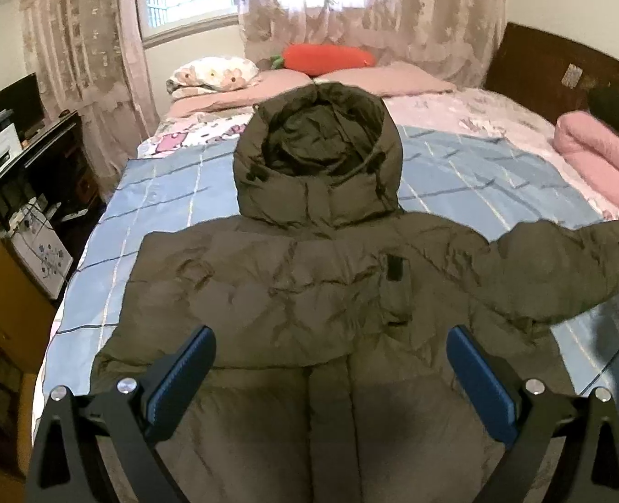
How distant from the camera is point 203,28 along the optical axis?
1075mm

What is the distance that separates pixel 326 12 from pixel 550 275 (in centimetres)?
153.8

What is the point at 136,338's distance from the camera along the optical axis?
0.944 ft

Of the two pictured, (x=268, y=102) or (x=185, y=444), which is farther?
(x=268, y=102)

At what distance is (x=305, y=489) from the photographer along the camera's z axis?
19.2cm

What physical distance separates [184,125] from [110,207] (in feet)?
1.68

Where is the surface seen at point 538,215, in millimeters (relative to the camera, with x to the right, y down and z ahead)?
(516, -80, 481)

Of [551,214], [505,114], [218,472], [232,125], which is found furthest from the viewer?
[505,114]

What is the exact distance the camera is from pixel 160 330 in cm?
28.9

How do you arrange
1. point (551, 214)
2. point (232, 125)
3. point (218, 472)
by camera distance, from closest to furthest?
point (218, 472)
point (551, 214)
point (232, 125)

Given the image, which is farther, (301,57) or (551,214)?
(301,57)

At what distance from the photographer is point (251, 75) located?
40.76 inches

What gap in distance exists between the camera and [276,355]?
0.943 ft

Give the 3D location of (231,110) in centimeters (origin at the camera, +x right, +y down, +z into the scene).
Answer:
(-33.9, -58.8, 105.2)

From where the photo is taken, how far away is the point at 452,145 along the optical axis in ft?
2.34

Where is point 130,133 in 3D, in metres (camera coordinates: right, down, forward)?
(-1.033, -0.655, 1.267)

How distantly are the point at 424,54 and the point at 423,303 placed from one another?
1.64m

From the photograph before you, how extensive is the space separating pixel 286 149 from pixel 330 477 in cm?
52.0

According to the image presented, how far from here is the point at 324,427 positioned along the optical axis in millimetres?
242

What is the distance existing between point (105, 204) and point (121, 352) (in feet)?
5.81

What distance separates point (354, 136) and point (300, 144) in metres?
0.10

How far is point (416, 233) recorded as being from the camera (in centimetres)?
43.7

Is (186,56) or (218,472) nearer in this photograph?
(218,472)
